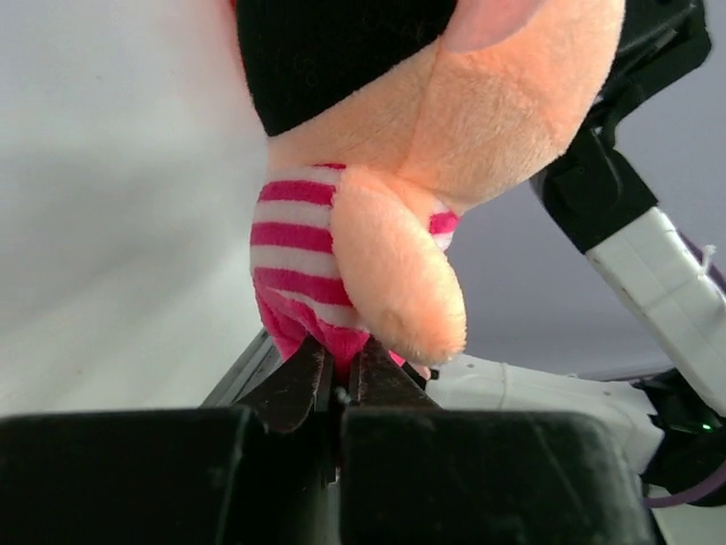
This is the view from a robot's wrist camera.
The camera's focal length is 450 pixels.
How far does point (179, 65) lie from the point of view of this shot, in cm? It's roughly 39.0 centimetres from the lens.
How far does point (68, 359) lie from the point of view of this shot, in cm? It's roughly 23.9 centimetres from the lens.
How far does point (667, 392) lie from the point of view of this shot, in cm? It's roughly 37.2 centimetres from the lens.
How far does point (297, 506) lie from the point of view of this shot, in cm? It's roughly 6.3 centimetres from the lens.
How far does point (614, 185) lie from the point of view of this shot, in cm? It's roughly 28.0 centimetres from the lens.
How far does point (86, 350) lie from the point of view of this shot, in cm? It's roughly 25.0 centimetres from the lens.
